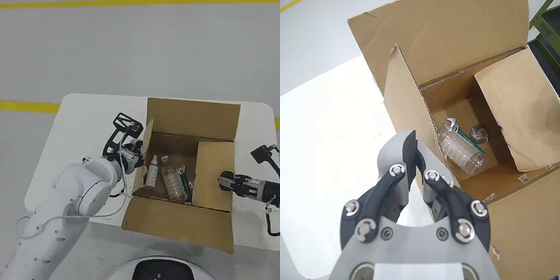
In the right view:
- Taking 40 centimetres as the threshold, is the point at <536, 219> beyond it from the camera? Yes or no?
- No.
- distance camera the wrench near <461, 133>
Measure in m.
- About 0.380 metres.
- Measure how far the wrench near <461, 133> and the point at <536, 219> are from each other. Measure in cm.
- About 24.6 centimetres apart.
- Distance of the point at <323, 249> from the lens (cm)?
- Depth: 34.4 centimetres.
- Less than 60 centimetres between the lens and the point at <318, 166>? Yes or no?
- Yes.
